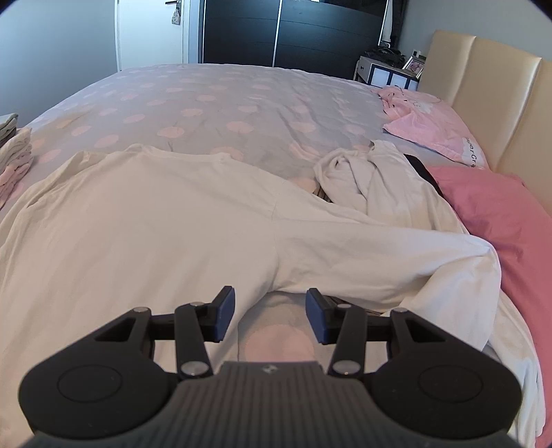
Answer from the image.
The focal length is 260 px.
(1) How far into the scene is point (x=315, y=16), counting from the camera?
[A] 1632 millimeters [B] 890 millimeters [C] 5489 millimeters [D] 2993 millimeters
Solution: A
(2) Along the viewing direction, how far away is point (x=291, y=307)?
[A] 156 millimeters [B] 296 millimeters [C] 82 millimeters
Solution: B
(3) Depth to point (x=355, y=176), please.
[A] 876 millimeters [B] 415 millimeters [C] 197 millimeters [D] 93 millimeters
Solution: B
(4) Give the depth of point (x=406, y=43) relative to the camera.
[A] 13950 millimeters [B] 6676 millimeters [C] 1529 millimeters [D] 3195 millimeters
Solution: C
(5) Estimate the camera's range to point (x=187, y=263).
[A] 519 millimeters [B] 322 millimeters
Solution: B
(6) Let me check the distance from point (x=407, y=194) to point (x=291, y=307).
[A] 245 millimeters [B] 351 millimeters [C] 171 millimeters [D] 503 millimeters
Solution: A
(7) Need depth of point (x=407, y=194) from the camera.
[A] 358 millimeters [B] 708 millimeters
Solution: A
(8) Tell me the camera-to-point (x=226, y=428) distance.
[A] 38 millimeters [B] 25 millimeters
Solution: A
